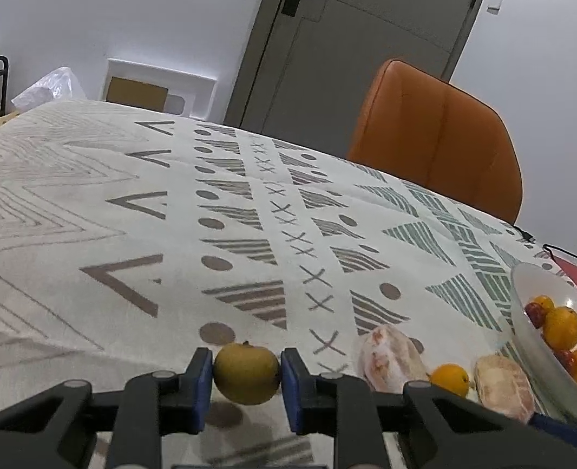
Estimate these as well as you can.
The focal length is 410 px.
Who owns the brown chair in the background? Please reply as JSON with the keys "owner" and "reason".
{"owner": null, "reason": "The photo can't show who owns the chair."}

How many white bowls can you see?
There is one white bowl, partly in view at the right edge.

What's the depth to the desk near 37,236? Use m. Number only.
0.198

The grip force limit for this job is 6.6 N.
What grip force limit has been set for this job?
6.6 N

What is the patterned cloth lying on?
The patterned cloth is spread over a table.

